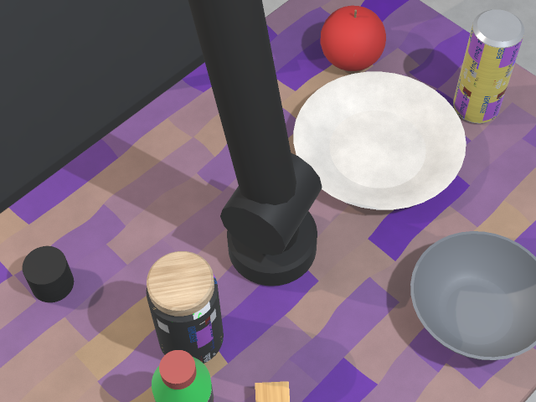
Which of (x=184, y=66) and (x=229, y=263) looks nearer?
(x=229, y=263)

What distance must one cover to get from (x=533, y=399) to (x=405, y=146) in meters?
0.85

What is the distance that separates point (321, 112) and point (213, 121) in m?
0.12

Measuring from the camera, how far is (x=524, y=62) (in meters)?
2.12

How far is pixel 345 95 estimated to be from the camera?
104.3 cm

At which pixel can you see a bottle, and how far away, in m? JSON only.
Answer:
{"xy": [182, 379], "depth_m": 0.751}

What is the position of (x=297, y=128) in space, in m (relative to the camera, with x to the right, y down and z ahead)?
(0.033, -0.080, 1.006)

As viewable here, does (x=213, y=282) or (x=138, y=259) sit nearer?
(x=213, y=282)

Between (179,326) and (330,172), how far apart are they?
0.28 meters

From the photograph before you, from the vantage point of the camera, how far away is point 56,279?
0.89m

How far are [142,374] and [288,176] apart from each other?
0.792ft

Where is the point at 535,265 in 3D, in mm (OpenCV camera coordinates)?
(262, 64, 893)

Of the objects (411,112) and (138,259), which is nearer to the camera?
(138,259)

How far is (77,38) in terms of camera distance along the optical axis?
1.40 meters

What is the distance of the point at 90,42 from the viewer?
1426 mm

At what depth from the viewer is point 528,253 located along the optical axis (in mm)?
896

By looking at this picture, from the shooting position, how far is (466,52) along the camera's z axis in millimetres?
970

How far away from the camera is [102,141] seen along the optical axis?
102.9 cm

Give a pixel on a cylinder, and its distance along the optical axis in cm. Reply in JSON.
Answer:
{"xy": [48, 274], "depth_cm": 89.3}
